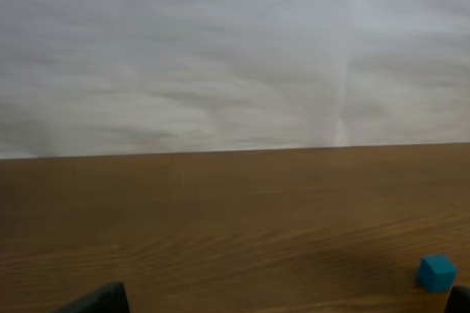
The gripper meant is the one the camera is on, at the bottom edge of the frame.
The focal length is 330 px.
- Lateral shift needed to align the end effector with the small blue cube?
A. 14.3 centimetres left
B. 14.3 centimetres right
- B.
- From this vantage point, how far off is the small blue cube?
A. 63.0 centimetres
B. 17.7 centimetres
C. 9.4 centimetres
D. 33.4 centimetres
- D.
